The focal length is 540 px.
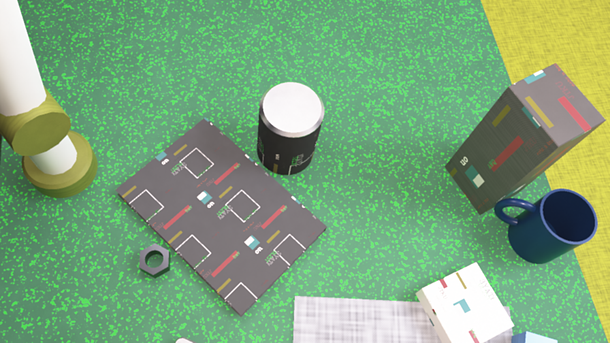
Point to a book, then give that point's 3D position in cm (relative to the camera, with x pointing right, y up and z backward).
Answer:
(222,214), at (-9.9, -5.2, -64.4)

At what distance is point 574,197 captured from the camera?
0.636 metres

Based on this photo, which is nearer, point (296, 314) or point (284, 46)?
point (296, 314)

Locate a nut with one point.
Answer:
(150,252)

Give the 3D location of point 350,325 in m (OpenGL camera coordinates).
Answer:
(0.052, -0.177, -0.617)

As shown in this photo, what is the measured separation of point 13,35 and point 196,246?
295 mm

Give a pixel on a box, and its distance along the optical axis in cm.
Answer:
(522,137), 56.2 cm

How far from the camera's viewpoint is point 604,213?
4.935ft

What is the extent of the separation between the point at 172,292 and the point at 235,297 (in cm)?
7.3

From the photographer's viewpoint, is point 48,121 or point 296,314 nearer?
point 48,121

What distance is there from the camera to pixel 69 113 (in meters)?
0.695

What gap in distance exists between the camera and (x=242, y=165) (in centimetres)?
67.5

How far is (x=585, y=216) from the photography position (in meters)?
0.635

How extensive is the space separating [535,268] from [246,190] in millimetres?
374

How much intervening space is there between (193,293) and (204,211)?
0.317 feet

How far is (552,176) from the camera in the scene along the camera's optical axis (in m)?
1.537

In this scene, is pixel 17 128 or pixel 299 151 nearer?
pixel 17 128

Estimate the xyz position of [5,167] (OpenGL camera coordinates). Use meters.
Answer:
(-0.365, 0.005, -0.655)

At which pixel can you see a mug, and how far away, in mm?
(559, 218), 677 mm

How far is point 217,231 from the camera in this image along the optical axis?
2.083 feet

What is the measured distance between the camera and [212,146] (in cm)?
68.1
